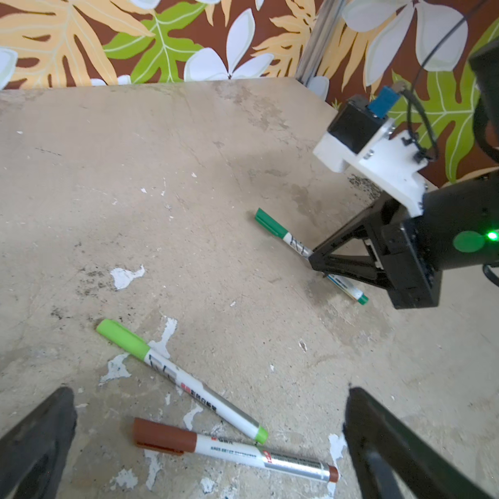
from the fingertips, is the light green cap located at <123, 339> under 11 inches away Yes.
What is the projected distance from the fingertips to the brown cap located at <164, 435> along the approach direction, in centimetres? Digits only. 4.9
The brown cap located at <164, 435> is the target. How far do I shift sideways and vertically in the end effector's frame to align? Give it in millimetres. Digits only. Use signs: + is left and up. [27, -94]
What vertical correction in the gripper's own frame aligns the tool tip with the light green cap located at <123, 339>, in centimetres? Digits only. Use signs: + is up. -6.4
